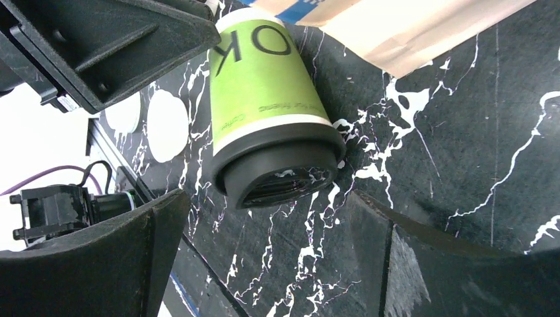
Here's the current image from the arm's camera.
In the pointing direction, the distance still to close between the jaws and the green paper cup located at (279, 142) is 0.9 inches.
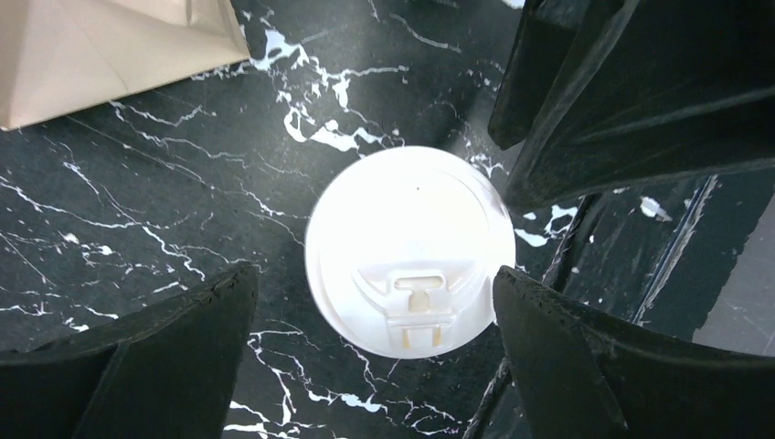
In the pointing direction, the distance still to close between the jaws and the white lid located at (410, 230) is 0.6 inches.
